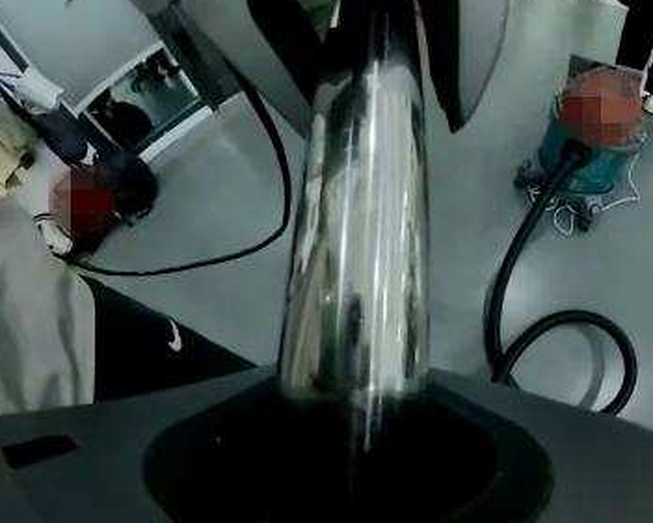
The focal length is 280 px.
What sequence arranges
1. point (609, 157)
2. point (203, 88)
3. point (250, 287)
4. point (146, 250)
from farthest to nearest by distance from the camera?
1. point (203, 88)
2. point (146, 250)
3. point (250, 287)
4. point (609, 157)

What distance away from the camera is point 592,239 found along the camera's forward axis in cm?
75.7

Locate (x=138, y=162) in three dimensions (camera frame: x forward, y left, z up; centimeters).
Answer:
(168.7, 130.3, 64.4)

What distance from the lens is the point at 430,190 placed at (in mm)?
1088

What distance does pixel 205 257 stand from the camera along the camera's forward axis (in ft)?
4.387

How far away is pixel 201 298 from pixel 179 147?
4.688 ft

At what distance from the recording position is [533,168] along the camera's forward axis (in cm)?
84.9

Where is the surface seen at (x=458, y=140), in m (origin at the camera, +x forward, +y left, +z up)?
(1.157, -0.617, 0.562)

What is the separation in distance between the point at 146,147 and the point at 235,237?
1496 millimetres

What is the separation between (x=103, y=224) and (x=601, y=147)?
255.3 centimetres

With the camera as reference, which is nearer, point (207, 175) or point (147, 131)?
point (207, 175)

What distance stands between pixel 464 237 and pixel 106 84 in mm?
2581

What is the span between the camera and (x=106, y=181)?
1.490m

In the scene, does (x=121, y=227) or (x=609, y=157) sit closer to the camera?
(x=609, y=157)

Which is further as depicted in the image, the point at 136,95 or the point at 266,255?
the point at 136,95

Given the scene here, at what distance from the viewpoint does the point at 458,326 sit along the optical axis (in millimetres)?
829

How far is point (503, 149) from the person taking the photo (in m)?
1.049

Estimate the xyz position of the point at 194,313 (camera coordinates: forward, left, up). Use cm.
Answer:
(120.8, 58.6, -23.8)

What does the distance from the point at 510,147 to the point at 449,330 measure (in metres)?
0.866

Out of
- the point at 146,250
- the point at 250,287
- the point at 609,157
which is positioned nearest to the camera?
the point at 609,157

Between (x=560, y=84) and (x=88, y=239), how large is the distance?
10.495 feet

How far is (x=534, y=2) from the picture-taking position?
63.26 inches

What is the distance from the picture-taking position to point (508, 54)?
1.342 m
